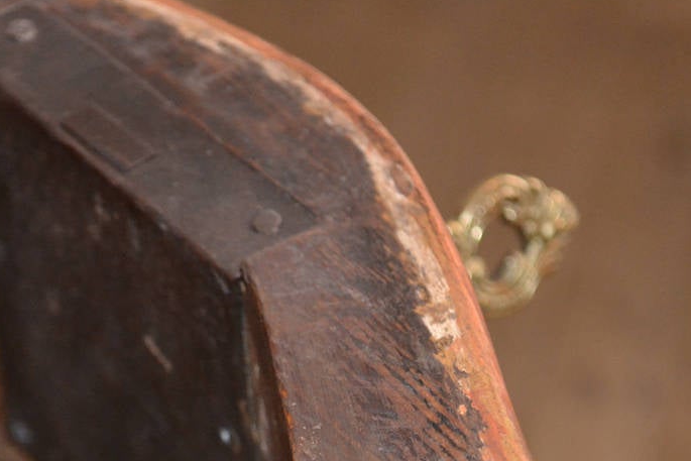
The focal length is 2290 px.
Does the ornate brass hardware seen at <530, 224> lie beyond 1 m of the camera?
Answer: nope
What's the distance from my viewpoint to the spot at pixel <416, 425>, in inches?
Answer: Approximately 16.5 in.
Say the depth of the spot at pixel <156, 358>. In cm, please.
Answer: 48.3 cm, roughly.
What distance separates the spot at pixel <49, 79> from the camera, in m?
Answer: Estimated at 0.483 m.
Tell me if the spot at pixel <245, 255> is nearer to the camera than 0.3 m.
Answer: nope
